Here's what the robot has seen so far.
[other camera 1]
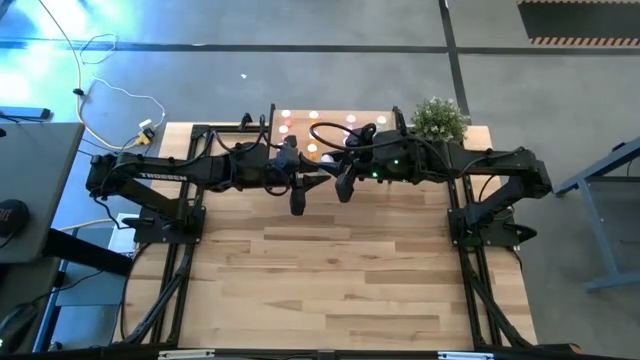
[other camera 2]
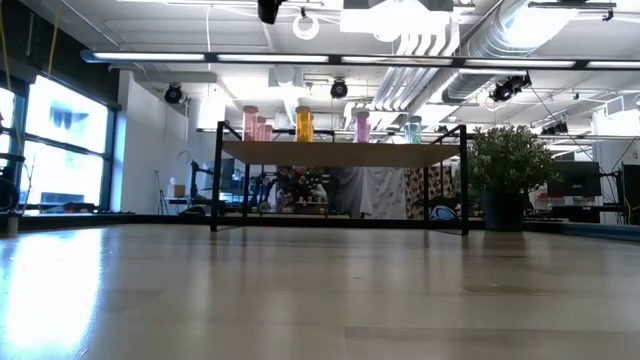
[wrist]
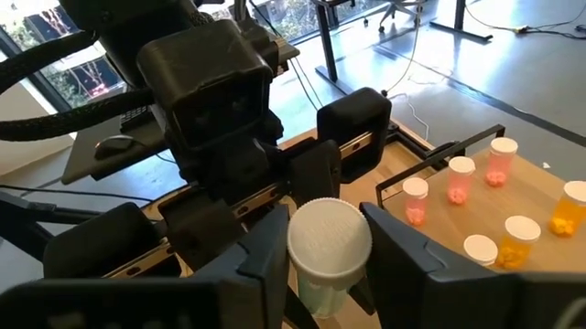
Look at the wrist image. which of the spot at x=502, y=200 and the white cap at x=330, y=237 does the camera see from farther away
spot at x=502, y=200
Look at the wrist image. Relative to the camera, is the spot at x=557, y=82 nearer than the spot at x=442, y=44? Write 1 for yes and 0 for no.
1
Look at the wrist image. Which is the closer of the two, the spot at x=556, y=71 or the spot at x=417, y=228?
spot at x=417, y=228
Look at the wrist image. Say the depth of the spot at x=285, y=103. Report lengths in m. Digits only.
2.65
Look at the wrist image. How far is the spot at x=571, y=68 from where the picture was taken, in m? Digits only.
2.01
